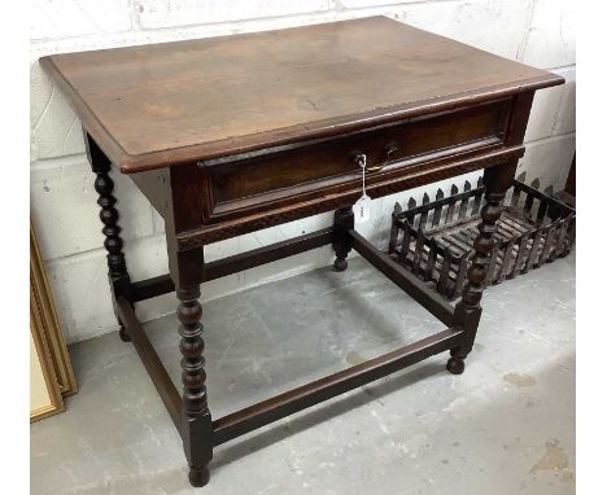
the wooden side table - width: 0.84 m.
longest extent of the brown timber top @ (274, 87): 0.86 m.
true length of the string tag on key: 0.12 m.
